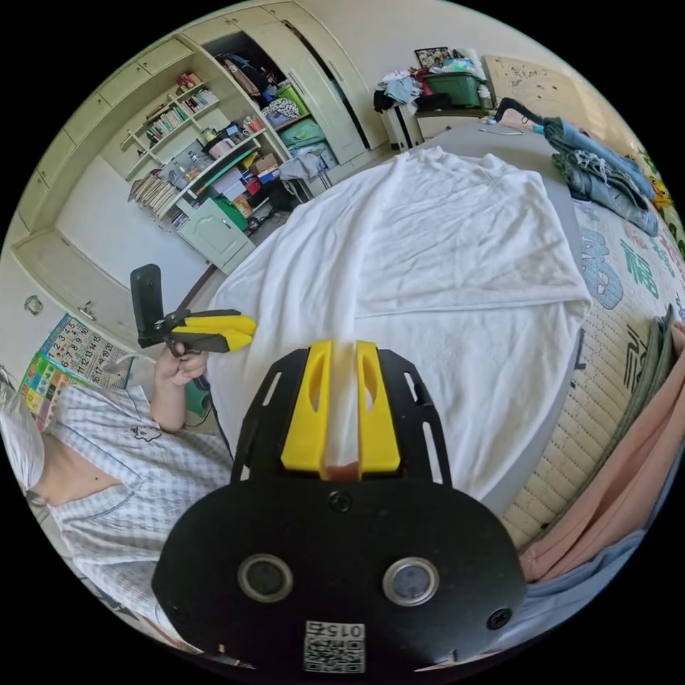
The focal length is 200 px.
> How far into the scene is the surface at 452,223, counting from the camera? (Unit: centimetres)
The camera is 21.2 centimetres from the surface at 452,223.
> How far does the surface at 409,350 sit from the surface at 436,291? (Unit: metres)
I get 0.069 metres.
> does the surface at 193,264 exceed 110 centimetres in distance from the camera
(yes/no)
Yes
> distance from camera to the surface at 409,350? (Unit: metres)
Its depth is about 0.173 metres.
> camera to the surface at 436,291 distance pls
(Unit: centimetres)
It's 18.5 centimetres away.
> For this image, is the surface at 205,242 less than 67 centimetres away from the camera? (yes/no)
No
